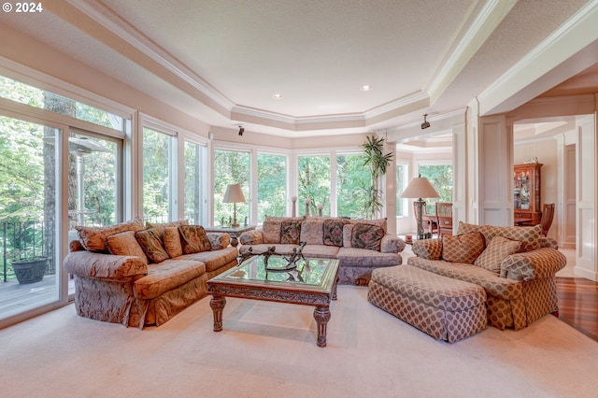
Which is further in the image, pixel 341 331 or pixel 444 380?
pixel 341 331

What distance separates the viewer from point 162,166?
4375 millimetres

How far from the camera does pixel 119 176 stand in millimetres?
3652

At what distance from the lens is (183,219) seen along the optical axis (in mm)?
4711

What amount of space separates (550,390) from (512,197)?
3.08 metres

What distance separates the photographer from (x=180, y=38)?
2.93m

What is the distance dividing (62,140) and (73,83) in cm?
63

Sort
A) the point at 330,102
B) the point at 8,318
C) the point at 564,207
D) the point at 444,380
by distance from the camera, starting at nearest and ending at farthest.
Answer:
1. the point at 444,380
2. the point at 8,318
3. the point at 330,102
4. the point at 564,207

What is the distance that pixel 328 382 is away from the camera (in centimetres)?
172

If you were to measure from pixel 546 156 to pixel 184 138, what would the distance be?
812 cm

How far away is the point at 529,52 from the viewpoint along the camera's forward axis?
2.71m

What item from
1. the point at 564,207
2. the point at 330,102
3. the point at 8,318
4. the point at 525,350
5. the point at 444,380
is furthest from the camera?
the point at 564,207

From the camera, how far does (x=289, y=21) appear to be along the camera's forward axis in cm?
262

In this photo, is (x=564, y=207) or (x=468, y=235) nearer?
(x=468, y=235)

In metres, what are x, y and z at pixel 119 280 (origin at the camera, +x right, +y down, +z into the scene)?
(-1.61, 0.73, 2.37)

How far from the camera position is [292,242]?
4.35 m

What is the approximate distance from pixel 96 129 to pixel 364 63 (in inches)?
137

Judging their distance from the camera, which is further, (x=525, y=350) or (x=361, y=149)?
(x=361, y=149)

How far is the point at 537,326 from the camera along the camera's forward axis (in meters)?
2.45

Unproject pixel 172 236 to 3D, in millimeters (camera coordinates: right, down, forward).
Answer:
(-1628, 487, 3408)

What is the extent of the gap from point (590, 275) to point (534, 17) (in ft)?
12.4

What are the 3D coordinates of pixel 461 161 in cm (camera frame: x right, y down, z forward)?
(275, -64, 449)

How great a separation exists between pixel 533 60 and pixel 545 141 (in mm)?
5073
